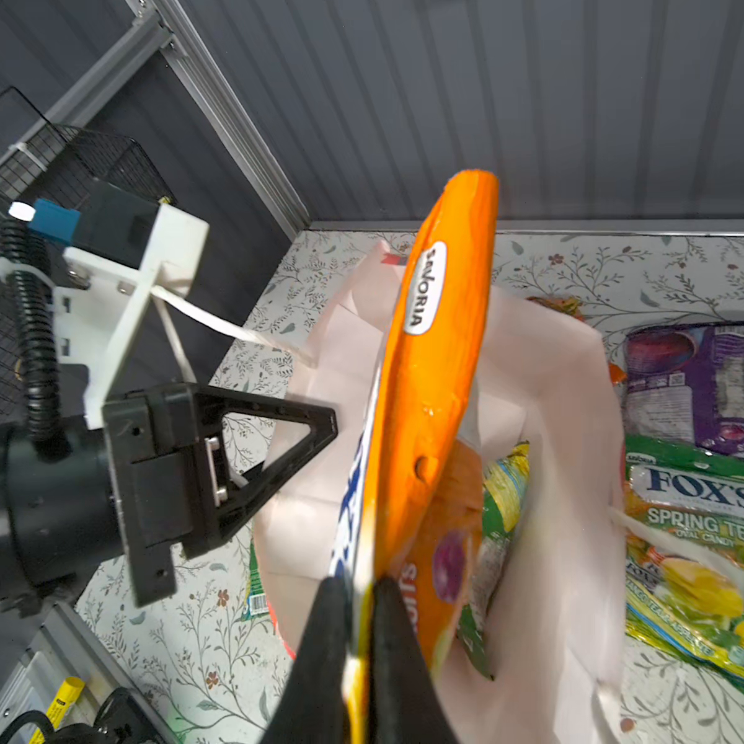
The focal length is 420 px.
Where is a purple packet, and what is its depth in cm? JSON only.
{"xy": [707, 391], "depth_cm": 37.2}
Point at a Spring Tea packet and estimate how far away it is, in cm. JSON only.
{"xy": [707, 497], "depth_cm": 33.4}
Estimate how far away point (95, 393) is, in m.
0.156
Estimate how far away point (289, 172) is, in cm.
79.8
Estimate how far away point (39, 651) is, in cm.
59.6
